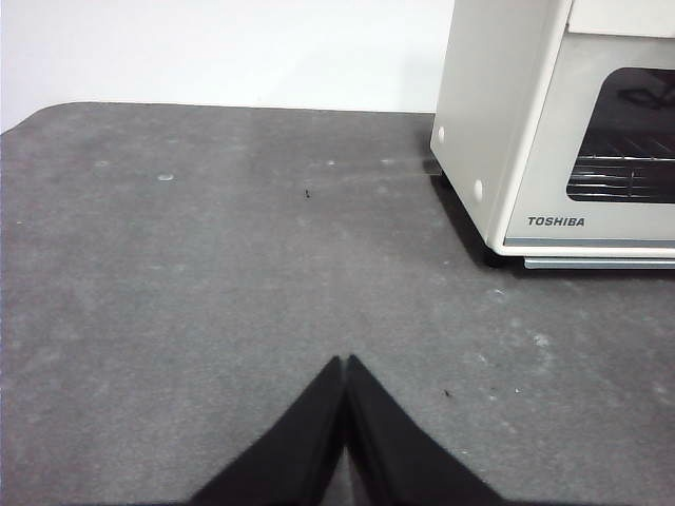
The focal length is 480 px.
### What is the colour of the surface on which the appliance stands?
The surface on which the appliance stands is dark grey.

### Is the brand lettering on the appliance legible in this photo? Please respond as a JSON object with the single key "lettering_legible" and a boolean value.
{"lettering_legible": true}

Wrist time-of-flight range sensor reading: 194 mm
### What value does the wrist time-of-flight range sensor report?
The wrist time-of-flight range sensor reports 194 mm.

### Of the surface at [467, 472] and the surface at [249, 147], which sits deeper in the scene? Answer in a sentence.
The surface at [249, 147] is more distant.

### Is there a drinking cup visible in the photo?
No, there is no drinking cup visible in the photo.

